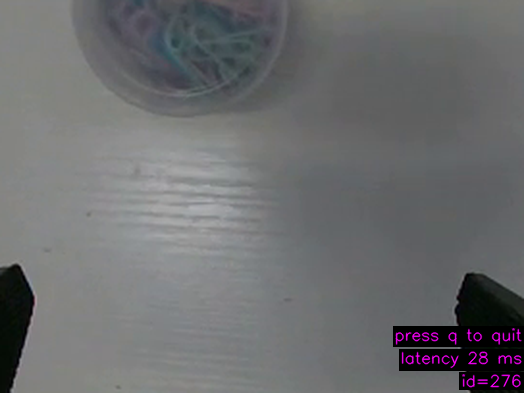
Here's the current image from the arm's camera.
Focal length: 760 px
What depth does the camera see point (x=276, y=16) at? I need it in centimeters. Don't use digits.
twenty-one centimetres

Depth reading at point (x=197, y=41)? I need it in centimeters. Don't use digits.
twenty-one centimetres

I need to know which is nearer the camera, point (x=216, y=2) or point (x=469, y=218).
point (x=216, y=2)

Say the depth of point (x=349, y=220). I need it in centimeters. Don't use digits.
twenty-eight centimetres

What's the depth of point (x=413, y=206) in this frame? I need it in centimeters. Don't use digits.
twenty-seven centimetres

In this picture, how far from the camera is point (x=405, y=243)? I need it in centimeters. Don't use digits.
twenty-eight centimetres

